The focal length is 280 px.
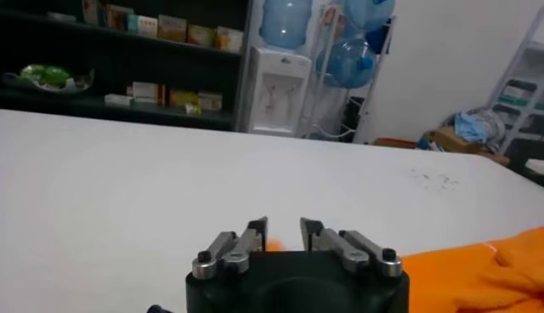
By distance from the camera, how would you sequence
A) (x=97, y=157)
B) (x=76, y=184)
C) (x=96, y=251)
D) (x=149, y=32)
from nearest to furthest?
(x=96, y=251) < (x=76, y=184) < (x=97, y=157) < (x=149, y=32)

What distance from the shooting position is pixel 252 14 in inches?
65.14

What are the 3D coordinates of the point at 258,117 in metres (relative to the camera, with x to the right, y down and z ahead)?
(-0.086, -0.233, 1.621)

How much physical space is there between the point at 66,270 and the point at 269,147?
39.0 cm

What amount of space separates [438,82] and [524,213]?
6.479ft

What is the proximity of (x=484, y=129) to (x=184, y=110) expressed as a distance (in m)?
2.25

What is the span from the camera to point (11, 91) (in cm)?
141.1

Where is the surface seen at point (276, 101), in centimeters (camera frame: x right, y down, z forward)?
(1.7, -32.3, 160.4)

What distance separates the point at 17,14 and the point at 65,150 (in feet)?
4.48

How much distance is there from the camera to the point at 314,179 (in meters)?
0.49

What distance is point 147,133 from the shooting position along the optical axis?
0.53 meters

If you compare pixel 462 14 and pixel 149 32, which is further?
pixel 462 14

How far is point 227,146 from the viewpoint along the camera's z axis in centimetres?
54.3

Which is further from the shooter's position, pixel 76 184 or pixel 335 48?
pixel 335 48

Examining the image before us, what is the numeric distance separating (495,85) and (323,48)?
1.70 meters

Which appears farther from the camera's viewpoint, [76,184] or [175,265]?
[76,184]

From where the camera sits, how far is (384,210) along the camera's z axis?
0.45m

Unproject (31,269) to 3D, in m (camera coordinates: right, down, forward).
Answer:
(-0.221, 0.101, 0.252)

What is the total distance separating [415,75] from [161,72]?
1827 mm

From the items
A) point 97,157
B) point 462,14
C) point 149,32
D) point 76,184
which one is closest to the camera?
point 76,184

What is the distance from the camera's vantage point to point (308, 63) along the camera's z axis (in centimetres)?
152.3

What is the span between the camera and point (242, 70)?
5.453ft

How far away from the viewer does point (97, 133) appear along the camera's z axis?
494 millimetres
